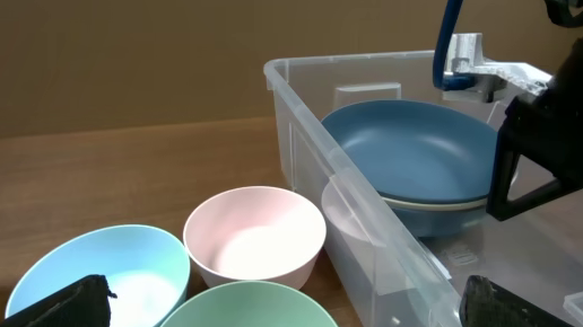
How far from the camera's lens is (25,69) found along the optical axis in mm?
509

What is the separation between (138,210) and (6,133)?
314 millimetres

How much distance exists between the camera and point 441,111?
0.443m

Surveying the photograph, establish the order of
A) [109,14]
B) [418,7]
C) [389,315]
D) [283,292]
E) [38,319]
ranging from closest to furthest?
[38,319]
[389,315]
[283,292]
[109,14]
[418,7]

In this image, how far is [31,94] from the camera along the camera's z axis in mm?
527

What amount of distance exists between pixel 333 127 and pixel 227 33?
0.236m

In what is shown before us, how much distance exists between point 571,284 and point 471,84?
200 millimetres

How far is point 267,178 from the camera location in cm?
46.0

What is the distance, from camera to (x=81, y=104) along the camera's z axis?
54.9cm

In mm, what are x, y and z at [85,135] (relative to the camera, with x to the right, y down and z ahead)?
(-317, -43, 559)

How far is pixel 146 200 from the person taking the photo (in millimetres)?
418

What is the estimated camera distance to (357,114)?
44.9 cm

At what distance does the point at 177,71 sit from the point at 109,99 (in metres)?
0.113

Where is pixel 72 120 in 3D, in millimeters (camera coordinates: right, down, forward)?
(-336, -67, 558)

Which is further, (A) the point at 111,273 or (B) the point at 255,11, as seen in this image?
(B) the point at 255,11

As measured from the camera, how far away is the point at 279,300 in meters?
0.251

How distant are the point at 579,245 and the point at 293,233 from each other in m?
0.280

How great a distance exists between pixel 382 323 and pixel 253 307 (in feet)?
0.287

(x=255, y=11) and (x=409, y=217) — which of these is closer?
(x=409, y=217)

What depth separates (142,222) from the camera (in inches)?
15.13

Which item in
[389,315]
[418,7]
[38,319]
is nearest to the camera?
[38,319]

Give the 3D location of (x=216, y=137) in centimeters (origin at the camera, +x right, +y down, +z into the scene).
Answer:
(-11.4, -4.0, 55.9)

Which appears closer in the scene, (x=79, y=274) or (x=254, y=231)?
(x=79, y=274)
